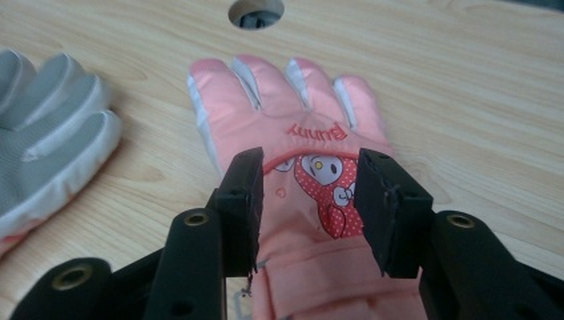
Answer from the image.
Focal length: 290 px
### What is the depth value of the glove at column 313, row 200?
About 4.8 in

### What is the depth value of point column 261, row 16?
About 10.1 in

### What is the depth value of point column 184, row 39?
About 9.6 in

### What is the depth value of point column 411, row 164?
About 6.9 in

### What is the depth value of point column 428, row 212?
About 2.8 in

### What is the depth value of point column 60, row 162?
About 6.6 in

